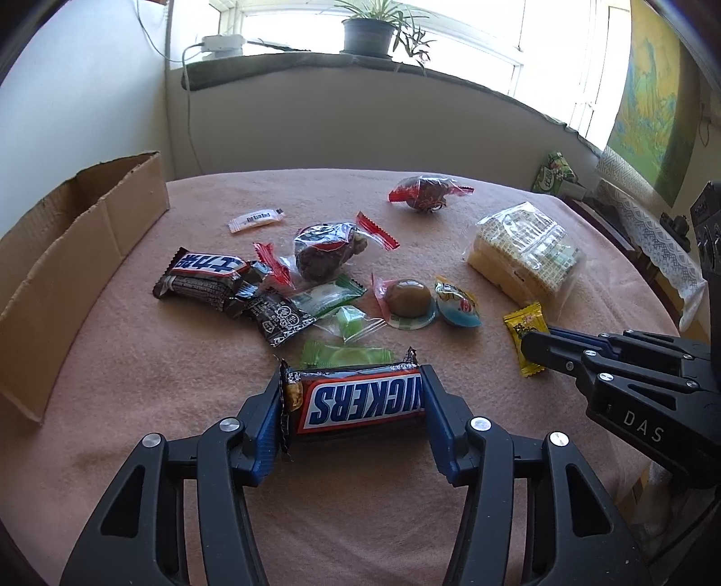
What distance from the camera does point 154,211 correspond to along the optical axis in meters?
0.205

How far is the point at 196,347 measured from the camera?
0.128 meters

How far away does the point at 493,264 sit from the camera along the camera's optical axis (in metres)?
0.187

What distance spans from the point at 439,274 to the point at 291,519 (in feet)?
0.588

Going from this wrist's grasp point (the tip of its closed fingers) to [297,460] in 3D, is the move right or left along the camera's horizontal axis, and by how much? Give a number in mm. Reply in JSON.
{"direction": "left", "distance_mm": 23}

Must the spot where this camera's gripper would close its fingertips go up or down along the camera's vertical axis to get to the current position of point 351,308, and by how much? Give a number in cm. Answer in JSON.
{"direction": "up", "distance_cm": 3.0}

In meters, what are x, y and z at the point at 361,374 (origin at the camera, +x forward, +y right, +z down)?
(0.102, 0.002, 0.028)

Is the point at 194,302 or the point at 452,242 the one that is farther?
the point at 452,242

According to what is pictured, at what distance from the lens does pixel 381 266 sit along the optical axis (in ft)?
0.643

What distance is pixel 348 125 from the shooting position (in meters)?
0.592

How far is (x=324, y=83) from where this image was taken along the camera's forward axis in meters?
0.509

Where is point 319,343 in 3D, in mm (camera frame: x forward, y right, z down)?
(138, -18, 22)

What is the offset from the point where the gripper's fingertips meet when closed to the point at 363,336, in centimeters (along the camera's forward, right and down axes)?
(0.7, 0.4, -1.7)

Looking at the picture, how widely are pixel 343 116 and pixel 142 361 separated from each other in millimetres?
672

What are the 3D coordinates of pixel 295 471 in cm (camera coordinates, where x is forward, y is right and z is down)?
(9.5, -2.4, 6.9)

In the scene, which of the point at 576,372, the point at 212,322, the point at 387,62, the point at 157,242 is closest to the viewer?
the point at 576,372

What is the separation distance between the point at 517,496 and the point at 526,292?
132mm

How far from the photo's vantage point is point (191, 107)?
0.467 m

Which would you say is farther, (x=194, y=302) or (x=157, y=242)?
(x=157, y=242)

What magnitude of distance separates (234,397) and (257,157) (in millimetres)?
660

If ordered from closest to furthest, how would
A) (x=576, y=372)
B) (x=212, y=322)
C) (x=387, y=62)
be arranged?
1. (x=576, y=372)
2. (x=212, y=322)
3. (x=387, y=62)

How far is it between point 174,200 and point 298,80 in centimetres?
48.1

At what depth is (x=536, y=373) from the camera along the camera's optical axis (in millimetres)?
139

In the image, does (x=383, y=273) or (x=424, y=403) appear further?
(x=383, y=273)

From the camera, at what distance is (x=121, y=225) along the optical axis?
0.512 feet

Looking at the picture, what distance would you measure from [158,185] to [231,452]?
0.838ft

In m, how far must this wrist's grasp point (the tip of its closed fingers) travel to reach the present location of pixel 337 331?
0.025
